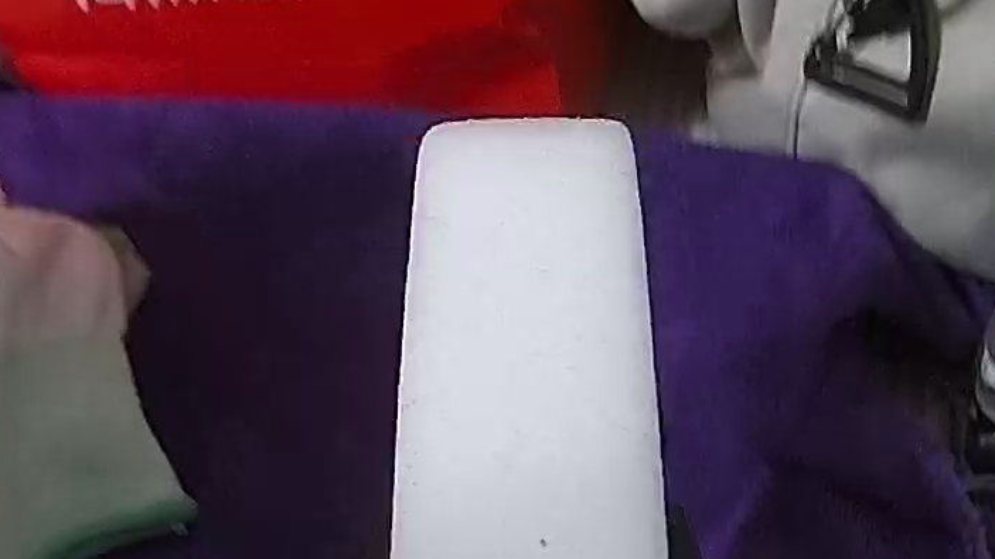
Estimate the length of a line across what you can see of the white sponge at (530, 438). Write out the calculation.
Physical span ~ 2.9 cm
Edge pixels: (397, 438), (658, 438)
Span in pixels = 658 - 397 = 261 px
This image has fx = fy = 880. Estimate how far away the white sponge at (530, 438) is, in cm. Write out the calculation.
Distance = focal length * physical span / span in pixels = 880 * 2.9 / 261 = 9.8 cm
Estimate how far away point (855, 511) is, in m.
0.166
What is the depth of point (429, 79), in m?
0.249
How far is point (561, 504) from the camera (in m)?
0.091
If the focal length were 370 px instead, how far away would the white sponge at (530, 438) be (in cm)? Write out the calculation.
Distance = focal length * physical span / span in pixels = 370 * 2.9 / 261 = 4.1 cm
